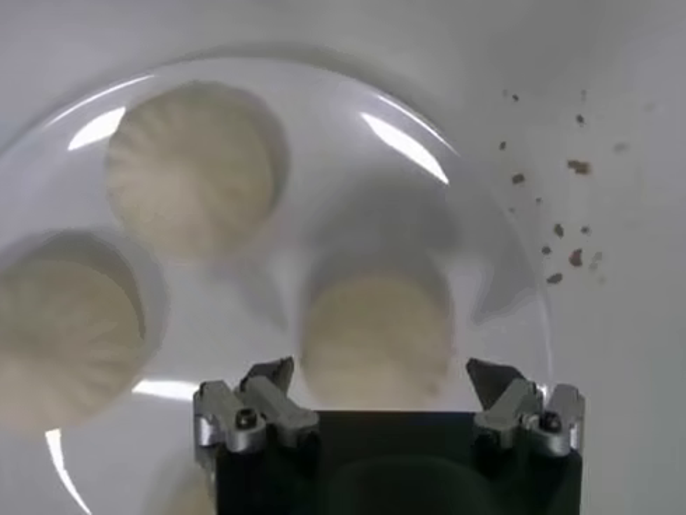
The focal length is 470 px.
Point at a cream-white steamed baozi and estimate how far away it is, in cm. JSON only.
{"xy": [42, 354], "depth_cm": 19.4}
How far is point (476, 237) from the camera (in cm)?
26.0
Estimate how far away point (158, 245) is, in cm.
23.6
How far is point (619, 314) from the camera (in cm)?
27.9
